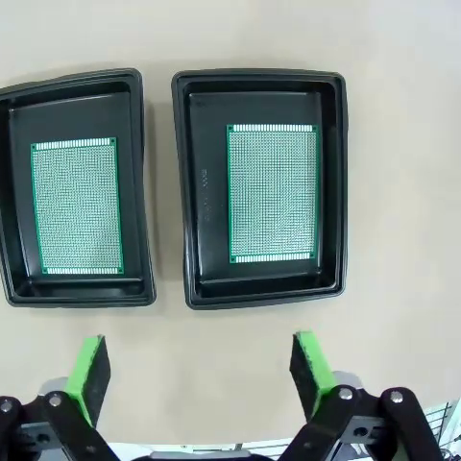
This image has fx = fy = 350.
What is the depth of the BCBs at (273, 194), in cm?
30.7
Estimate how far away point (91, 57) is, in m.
0.261
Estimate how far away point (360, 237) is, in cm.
30.7
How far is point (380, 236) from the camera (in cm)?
30.7
